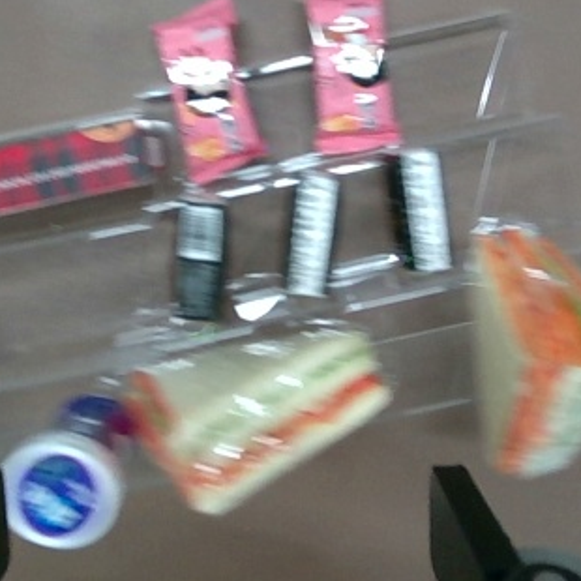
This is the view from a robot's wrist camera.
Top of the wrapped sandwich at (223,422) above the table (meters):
0.257
